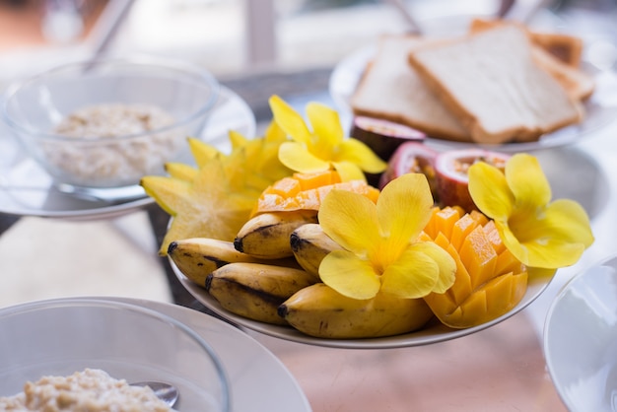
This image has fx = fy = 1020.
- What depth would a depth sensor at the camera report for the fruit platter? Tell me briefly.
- 23.5 inches or so.
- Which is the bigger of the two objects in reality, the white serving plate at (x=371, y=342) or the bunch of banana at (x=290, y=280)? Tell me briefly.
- Going with the white serving plate.
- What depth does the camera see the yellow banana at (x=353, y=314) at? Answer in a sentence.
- The camera is 23.0 inches from the yellow banana at (x=353, y=314).
